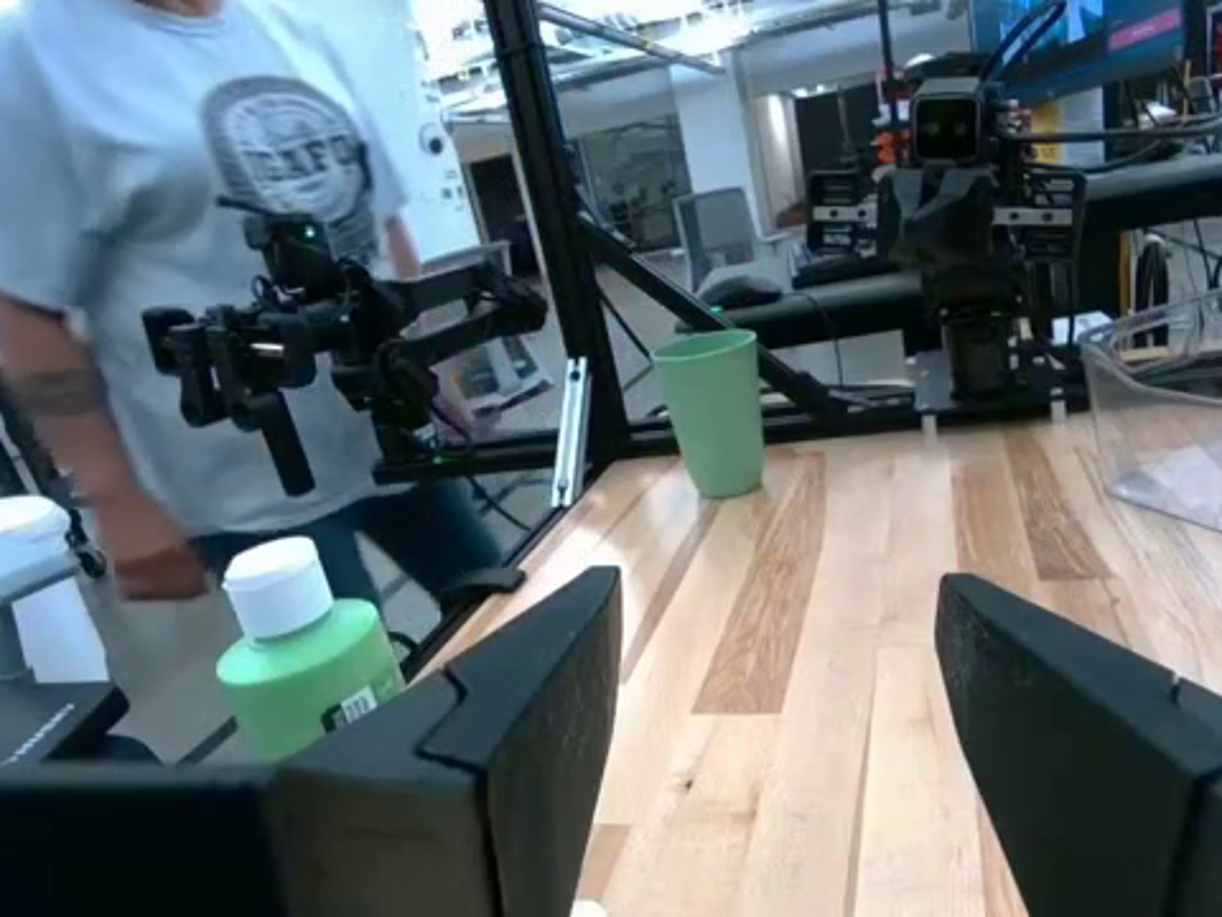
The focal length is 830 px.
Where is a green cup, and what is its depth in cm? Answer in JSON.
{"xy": [701, 365], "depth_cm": 63.4}
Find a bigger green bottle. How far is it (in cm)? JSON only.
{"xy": [311, 671], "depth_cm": 24.6}
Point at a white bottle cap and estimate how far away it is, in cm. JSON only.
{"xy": [278, 587], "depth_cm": 24.6}
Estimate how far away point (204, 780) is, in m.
0.035
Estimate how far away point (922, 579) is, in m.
0.494
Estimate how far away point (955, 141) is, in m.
0.559
